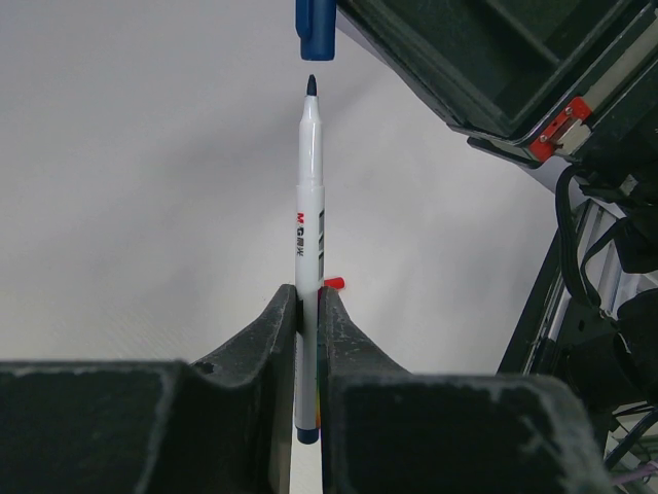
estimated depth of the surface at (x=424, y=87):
137 mm
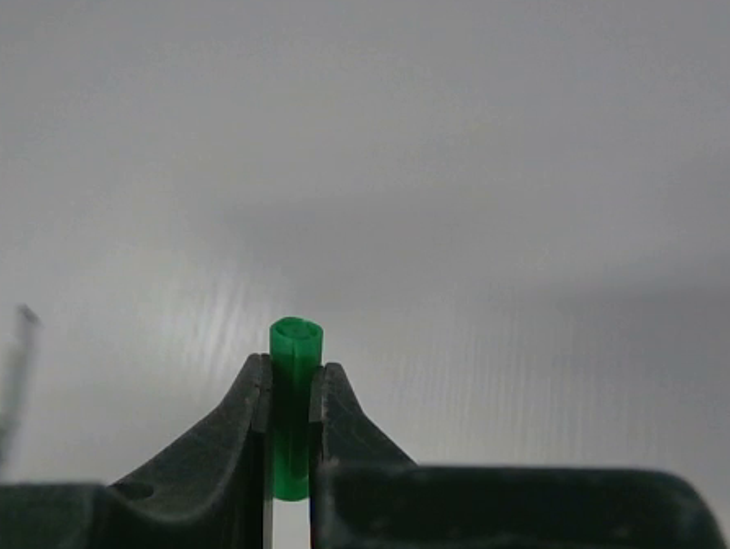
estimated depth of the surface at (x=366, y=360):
308 mm
